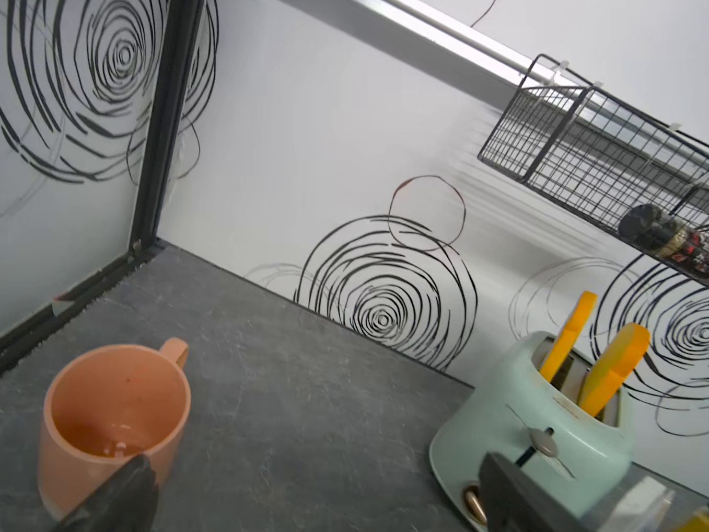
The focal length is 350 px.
The orange mug near column 115, row 419: nearer than 50 cm to the end effector's fingertips? (Y/N)
Y
